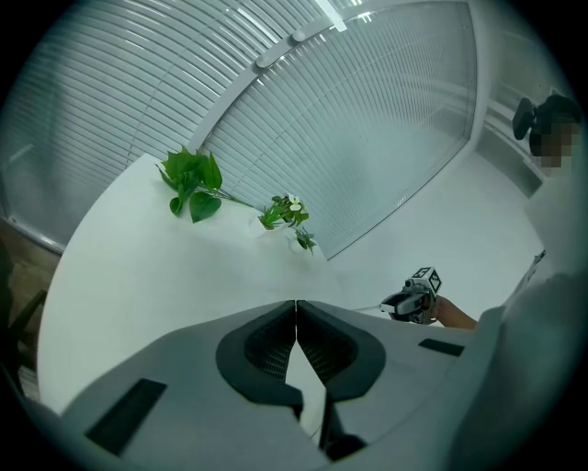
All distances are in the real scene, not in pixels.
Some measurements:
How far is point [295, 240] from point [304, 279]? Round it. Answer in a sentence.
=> The distance of point [295, 240] from point [304, 279] is about 0.14 m.
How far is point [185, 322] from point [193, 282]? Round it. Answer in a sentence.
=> The distance of point [185, 322] from point [193, 282] is about 0.06 m.
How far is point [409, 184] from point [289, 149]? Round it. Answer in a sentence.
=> The distance of point [409, 184] from point [289, 149] is about 0.89 m.
